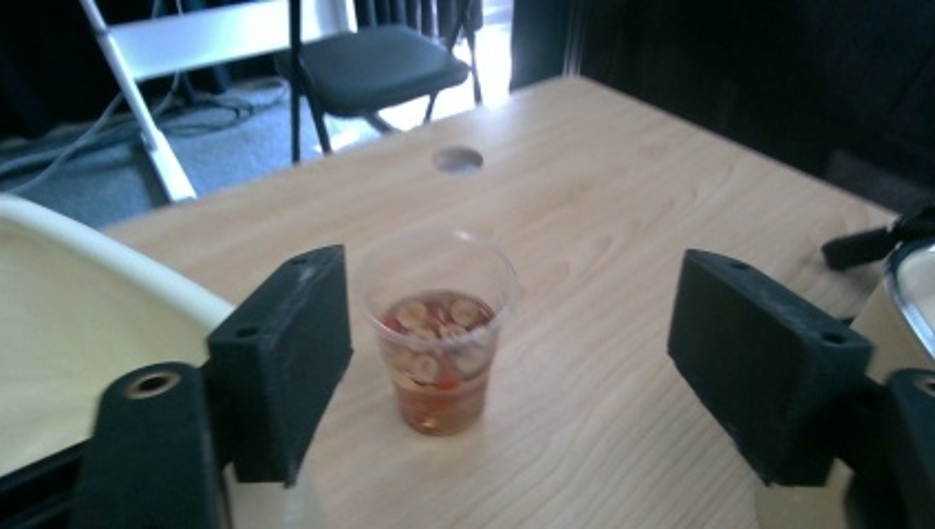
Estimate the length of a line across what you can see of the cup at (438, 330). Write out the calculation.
Physical size ≈ 6.3 cm
Endpoints: (379, 351), (515, 304)
Size in the image = √((515 − 379)² + (351 − 304)²) = 144 px
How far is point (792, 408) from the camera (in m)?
0.069
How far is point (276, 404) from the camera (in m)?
0.067
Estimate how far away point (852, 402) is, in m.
0.067
